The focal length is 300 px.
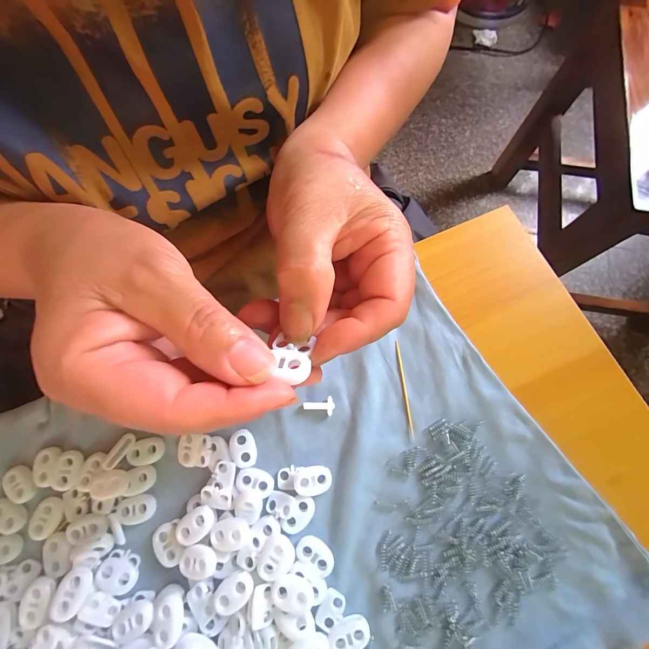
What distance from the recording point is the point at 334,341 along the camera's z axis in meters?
0.120

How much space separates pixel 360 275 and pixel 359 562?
15.9 cm

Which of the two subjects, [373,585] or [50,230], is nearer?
[50,230]

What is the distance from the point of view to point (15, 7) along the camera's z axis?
118 millimetres

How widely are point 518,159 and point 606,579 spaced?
3.047 ft

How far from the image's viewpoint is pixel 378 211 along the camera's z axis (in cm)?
13.6

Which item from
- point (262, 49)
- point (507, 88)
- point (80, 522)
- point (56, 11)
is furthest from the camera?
point (507, 88)

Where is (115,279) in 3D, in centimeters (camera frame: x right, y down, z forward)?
(-7.3, -1.6, 10.7)

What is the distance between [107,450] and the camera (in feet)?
0.624

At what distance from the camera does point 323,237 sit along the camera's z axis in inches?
4.98

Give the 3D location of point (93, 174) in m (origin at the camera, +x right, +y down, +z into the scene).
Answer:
(-0.119, -0.077, 0.156)

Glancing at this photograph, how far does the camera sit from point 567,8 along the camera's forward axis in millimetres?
1244

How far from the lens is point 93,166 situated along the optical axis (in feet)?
0.509

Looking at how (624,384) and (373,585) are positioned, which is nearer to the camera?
(373,585)

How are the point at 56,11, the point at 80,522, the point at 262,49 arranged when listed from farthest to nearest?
the point at 80,522, the point at 262,49, the point at 56,11

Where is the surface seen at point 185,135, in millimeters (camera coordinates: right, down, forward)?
(-75, -102, 165)

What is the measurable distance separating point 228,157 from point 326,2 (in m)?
0.089

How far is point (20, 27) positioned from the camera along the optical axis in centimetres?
12.2

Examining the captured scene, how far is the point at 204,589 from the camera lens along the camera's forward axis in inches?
6.54

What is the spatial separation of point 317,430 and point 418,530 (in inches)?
3.11

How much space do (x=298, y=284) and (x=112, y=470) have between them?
0.164 m

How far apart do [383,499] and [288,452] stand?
0.063 m
